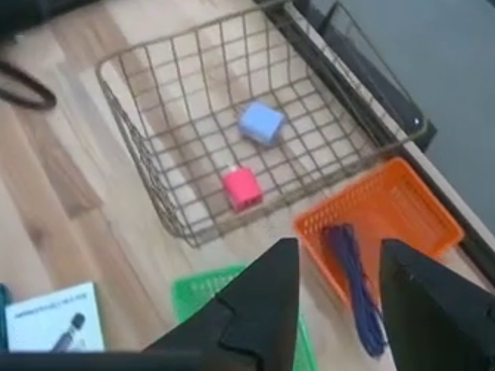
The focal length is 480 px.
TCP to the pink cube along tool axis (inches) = 15.7
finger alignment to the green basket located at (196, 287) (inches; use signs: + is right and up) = -4.3, -8.6
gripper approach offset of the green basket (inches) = 12.1
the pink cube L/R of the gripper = left
